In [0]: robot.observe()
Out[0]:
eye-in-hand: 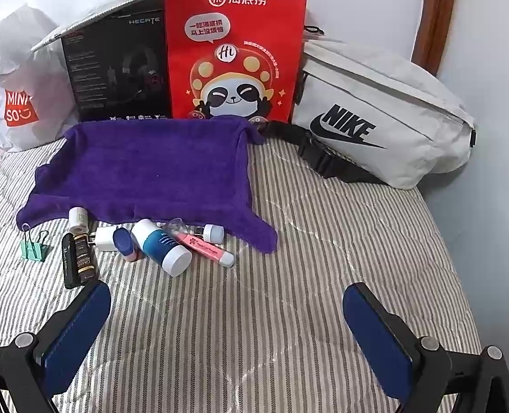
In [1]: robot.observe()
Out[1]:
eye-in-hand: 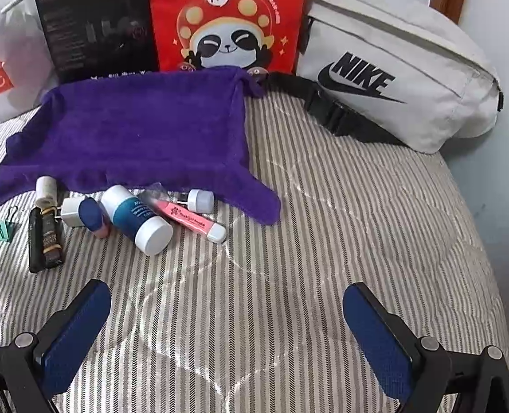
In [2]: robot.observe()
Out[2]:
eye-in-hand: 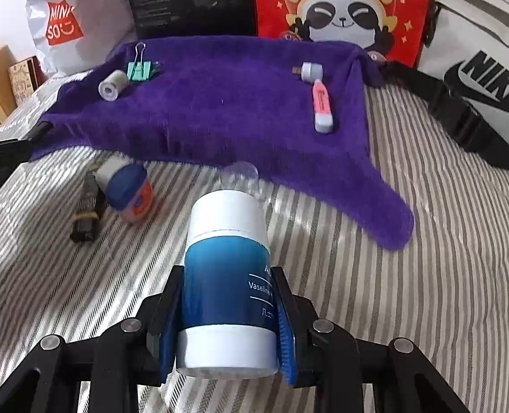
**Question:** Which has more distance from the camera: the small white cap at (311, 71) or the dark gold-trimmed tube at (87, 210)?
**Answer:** The small white cap.

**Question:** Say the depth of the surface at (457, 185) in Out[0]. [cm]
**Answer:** 47.7 centimetres.

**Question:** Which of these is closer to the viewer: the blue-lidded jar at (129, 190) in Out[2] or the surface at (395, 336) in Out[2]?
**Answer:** The surface at (395, 336) in Out[2].

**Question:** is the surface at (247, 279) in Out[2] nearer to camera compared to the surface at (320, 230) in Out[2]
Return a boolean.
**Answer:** True

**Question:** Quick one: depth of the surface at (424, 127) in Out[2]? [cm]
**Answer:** 25.1 centimetres.

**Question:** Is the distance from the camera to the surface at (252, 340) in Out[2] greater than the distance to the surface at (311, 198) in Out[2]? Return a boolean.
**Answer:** False

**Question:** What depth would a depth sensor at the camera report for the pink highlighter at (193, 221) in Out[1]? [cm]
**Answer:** 25.6 centimetres.

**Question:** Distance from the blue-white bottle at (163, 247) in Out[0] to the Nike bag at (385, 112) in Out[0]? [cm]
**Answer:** 38.0 centimetres.

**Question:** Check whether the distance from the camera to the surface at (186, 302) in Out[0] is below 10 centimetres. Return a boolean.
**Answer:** False

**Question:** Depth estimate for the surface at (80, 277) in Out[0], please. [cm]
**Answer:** 27.6 centimetres.

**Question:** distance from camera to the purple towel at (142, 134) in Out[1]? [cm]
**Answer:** 33.2 centimetres.

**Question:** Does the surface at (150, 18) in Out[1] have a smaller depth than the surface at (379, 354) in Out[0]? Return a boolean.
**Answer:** False

